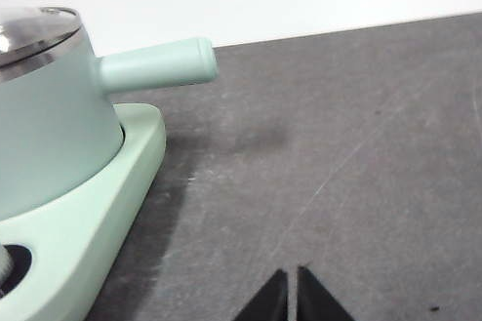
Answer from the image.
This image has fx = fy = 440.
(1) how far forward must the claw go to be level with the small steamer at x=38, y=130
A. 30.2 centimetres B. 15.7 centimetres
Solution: B. 15.7 centimetres
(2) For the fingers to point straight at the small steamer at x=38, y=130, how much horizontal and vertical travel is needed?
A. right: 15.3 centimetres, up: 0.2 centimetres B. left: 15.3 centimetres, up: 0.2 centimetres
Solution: B. left: 15.3 centimetres, up: 0.2 centimetres
